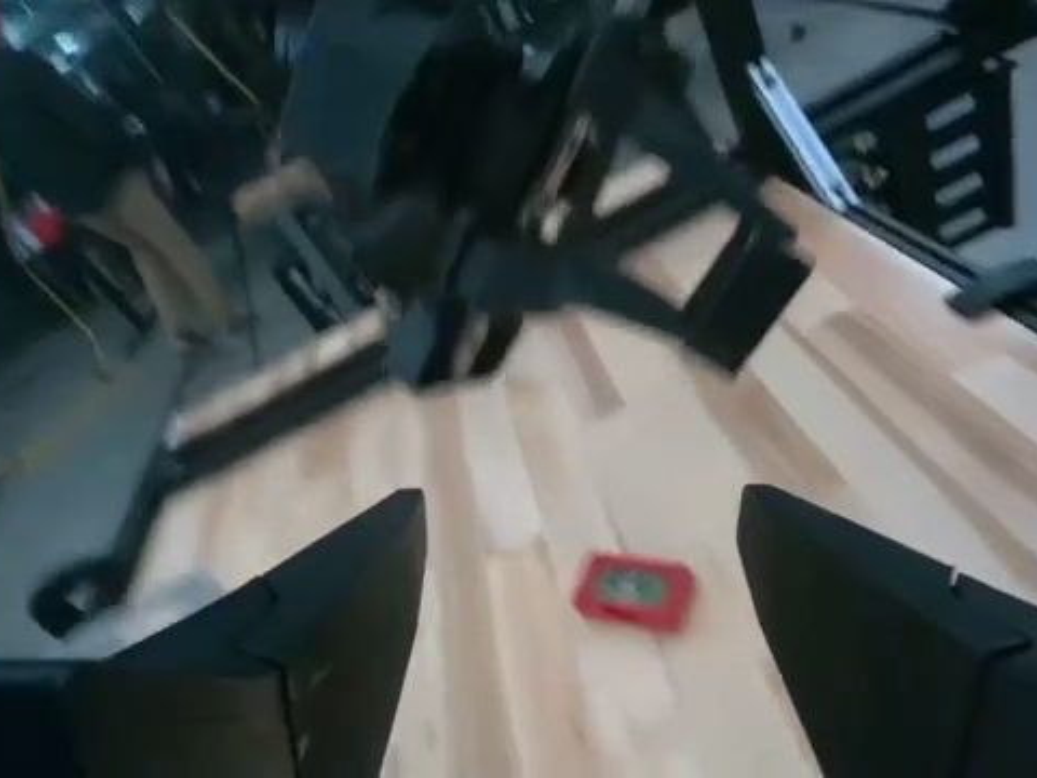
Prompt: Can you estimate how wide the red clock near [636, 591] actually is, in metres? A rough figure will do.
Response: 0.04

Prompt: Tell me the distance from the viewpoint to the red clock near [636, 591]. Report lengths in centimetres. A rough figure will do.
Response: 39

